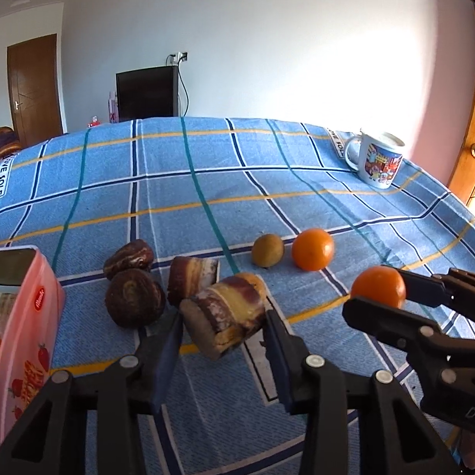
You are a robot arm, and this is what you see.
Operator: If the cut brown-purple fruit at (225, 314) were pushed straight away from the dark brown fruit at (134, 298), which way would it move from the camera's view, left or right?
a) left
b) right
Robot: b
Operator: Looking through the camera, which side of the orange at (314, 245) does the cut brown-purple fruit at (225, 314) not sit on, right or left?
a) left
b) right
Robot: b
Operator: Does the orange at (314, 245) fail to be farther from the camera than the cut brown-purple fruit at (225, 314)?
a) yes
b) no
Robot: b
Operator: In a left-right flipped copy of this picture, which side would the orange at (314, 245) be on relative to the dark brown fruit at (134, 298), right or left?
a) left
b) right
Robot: a
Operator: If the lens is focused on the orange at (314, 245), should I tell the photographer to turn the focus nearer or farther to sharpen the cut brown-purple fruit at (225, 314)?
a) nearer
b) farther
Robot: a
